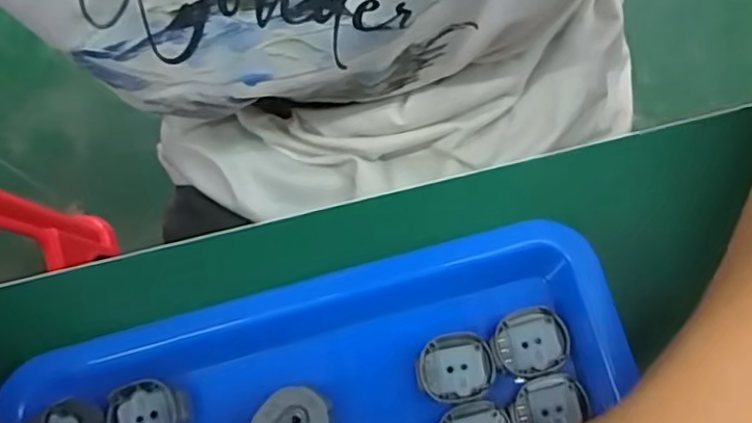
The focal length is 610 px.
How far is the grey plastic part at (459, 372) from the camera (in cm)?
23.2
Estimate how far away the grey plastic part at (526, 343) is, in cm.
23.3
